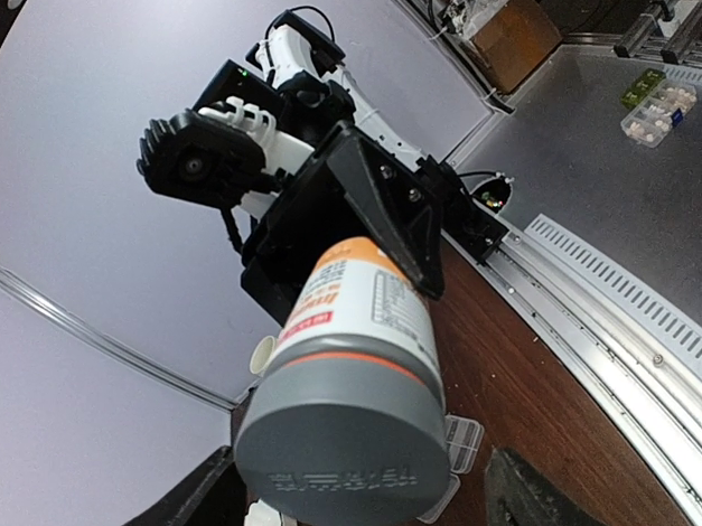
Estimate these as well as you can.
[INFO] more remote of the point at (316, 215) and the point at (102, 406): the point at (102, 406)
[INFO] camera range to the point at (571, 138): 52.4cm
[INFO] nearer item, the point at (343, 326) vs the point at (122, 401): the point at (343, 326)
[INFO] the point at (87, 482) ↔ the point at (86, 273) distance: 46.5cm
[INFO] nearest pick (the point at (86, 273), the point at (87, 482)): the point at (87, 482)
